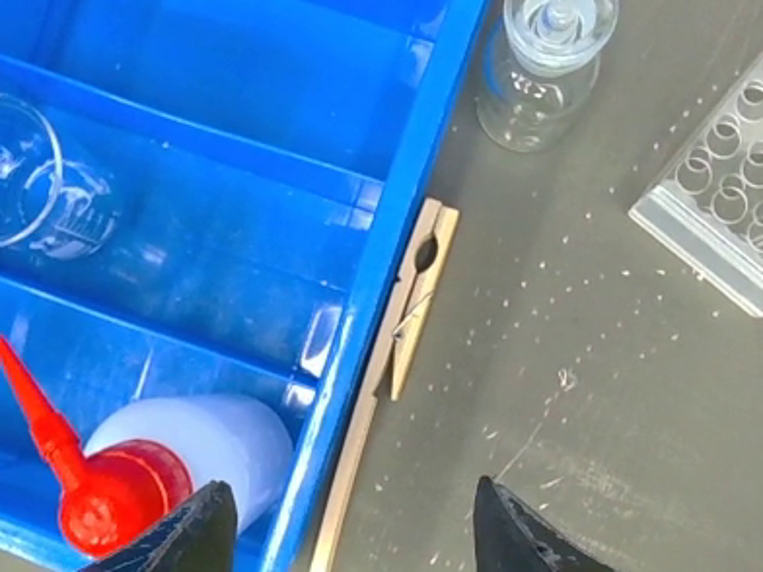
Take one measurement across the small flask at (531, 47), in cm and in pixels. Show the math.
True size: about 4.0 cm
Edges: (493, 33), (595, 71)
Size in the image = sqrt((595 - 493)^2 + (71 - 33)^2) = 109 px
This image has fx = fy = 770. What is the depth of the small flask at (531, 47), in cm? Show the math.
Depth = focal length * true size / size in the image = 770 * 4.0 / 109 = 28.3 cm
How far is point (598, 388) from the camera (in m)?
0.347
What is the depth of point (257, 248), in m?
0.351
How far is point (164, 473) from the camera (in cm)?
22.2
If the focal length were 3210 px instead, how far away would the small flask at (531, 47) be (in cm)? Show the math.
Depth = focal length * true size / size in the image = 3210 * 4.0 / 109 = 117.8 cm
